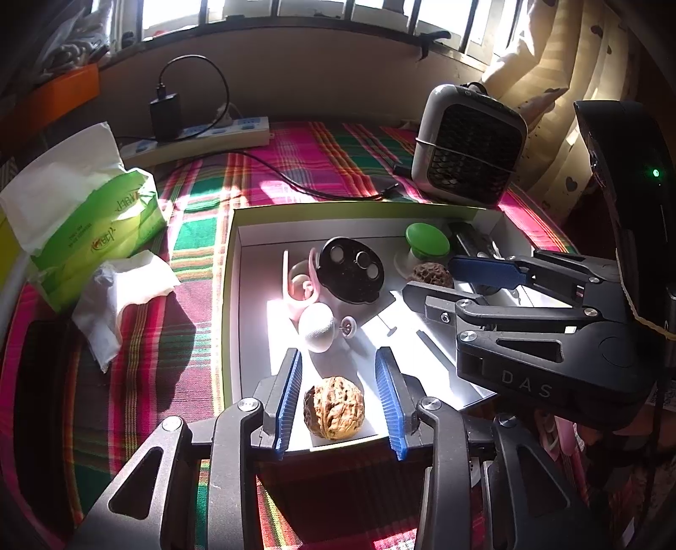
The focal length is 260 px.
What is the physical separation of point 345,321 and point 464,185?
8.15 inches

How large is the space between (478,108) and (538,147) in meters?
0.57

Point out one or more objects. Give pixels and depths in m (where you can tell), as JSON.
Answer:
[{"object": "green-capped jar", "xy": [427, 242], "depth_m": 0.167}, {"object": "white knitted ball", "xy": [317, 327], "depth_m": 0.128}, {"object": "shallow box", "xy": [230, 296]}, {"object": "small white pin", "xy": [349, 327], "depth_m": 0.150}, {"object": "black disc", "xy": [350, 271], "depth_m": 0.159}]

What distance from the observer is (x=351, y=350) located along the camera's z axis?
14.6 centimetres

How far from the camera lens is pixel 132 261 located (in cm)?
15.1

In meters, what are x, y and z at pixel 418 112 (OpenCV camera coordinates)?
(0.181, -0.392, 0.468)

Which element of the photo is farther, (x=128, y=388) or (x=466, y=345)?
(x=128, y=388)

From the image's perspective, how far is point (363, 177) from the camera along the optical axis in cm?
27.3

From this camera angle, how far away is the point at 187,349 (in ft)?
0.43

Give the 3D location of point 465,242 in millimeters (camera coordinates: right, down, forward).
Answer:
(102, -36, 189)

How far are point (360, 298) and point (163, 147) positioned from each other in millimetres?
336

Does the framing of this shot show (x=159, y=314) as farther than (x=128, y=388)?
Yes

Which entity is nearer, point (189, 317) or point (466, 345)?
point (466, 345)

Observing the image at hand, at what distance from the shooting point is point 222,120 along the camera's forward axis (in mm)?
293

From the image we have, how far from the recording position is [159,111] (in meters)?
0.23

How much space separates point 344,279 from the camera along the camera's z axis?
0.515ft

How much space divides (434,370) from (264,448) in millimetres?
112

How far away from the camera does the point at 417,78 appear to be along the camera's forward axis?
1.334 feet
